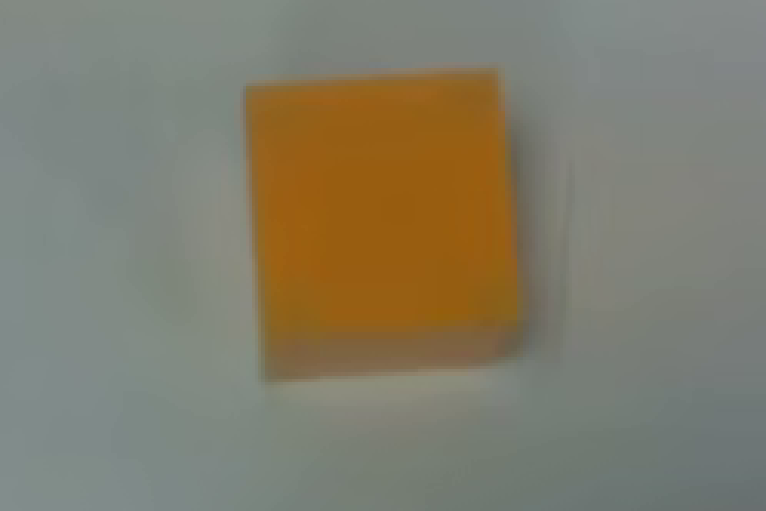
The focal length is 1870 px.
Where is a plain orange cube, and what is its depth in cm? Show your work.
Position in the image: (389, 269)
Endpoints: (376, 77), (396, 369)
Size in the image = √((396 − 376)² + (369 − 77)²) = 293 px
True size ≈ 4.9 cm
Depth = focal length × true size / size in the image = 1870 × 4.9 / 293 = 31.3 cm
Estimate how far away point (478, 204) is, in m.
0.292
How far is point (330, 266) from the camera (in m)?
0.290
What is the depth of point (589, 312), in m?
0.329
